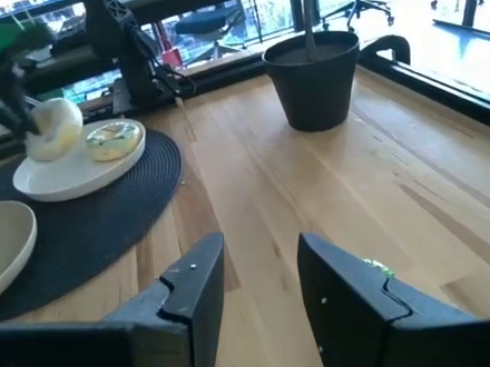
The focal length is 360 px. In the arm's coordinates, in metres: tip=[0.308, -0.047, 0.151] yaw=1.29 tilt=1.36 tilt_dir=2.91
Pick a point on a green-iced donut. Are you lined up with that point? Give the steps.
Green-iced donut: at (116, 139)
Where the gripper would land if lowered vertically: below the image
Error right in the image ≈ -0.204 m
Error up in the image ≈ 0.381 m
Image right, in the arm's axes = (cos(yaw), sin(yaw)) = (cos(1.29), sin(1.29)) = (0.277, 0.961)
Image up, in the arm's axes = (-sin(yaw), cos(yaw)) = (-0.961, 0.277)
Move = error right × image right + error up × image up = -0.204 × (0.277, 0.961) + 0.381 × (-0.961, 0.277) = (-0.423, -0.091) m
Goal = tip + move = (0.308, -0.047) + (-0.423, -0.091) = (-0.115, -0.138) m
Length of the move = √((-0.423)² + (-0.091)²) = 0.433 m
Lined up (within 0.02 m)? 0.433 ≥ 0.02, so no
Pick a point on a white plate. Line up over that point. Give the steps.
White plate: at (70, 182)
Where the gripper would land if lowered vertically: below the image
Error right in the image ≈ -0.270 m
Error up in the image ≈ 0.335 m
Image right, in the arm's axes = (cos(yaw), sin(yaw)) = (cos(1.29), sin(1.29)) = (0.277, 0.961)
Image up, in the arm's axes = (-sin(yaw), cos(yaw)) = (-0.961, 0.277)
Move = error right × image right + error up × image up = -0.270 × (0.277, 0.961) + 0.335 × (-0.961, 0.277) = (-0.397, -0.167) m
Goal = tip + move = (0.308, -0.047) + (-0.397, -0.167) = (-0.089, -0.214) m
Length of the move = √((-0.397)² + (-0.167)²) = 0.431 m
Lined up already (within 0.02 m)? 0.431 ≥ 0.02, so no
